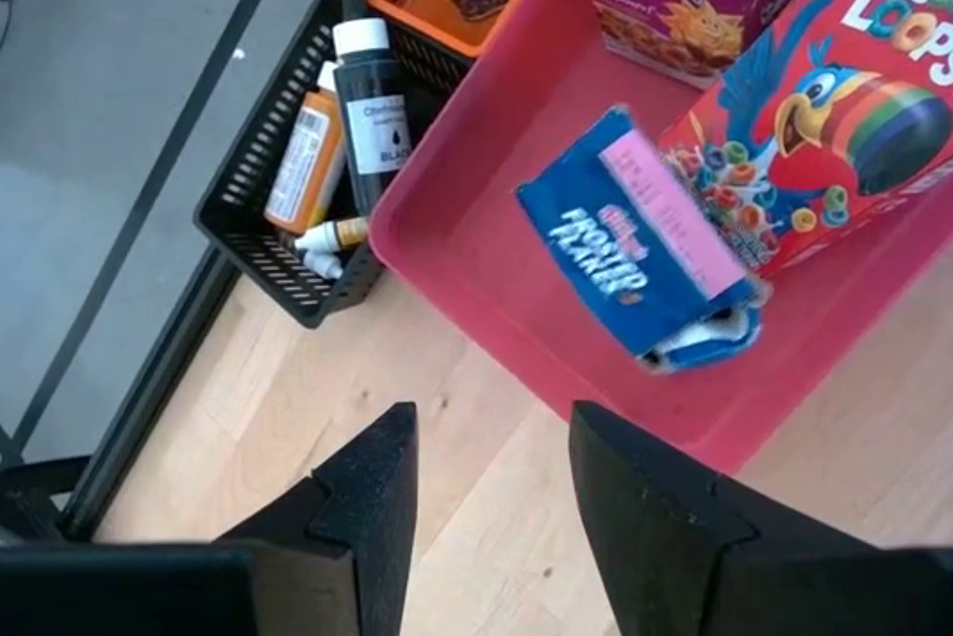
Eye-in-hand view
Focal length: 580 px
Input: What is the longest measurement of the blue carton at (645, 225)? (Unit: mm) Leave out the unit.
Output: 64
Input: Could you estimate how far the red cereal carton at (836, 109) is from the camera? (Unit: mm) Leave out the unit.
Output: 193
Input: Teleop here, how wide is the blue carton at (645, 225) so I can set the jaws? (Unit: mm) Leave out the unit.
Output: 41
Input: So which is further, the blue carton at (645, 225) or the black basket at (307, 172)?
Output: black basket
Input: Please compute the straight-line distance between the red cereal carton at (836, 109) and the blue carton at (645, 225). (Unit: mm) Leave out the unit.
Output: 88
